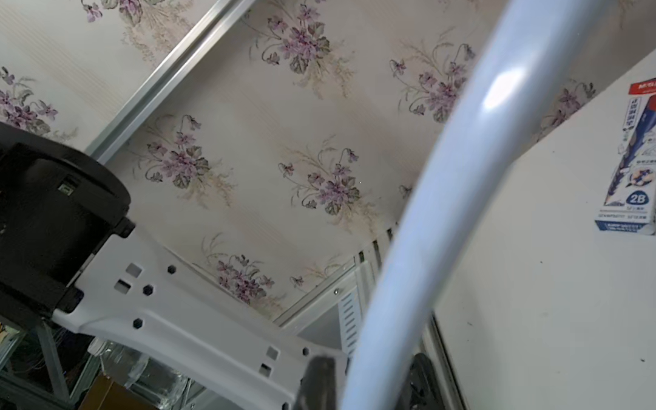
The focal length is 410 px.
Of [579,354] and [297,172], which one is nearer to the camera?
[579,354]

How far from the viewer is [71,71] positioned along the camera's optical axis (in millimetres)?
508

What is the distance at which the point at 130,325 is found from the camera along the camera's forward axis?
0.262m

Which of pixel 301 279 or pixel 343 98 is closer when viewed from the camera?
pixel 343 98

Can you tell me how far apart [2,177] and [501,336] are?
43.4 centimetres

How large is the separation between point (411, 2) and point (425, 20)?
0.095 ft

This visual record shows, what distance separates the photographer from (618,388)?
330 mm

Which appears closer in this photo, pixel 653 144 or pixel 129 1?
pixel 653 144

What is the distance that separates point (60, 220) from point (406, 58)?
423 millimetres

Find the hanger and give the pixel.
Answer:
(503,85)

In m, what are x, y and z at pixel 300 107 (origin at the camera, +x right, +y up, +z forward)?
(-0.036, 0.127, 0.549)

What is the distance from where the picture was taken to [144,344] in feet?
0.886

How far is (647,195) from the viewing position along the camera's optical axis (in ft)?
1.221

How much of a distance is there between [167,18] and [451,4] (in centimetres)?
35.5

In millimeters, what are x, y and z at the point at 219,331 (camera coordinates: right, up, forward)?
(-70, -76, 285)

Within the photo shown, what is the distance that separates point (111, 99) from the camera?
1.734ft

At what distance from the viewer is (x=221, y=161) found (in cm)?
58.5

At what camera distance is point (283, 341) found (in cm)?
31.1
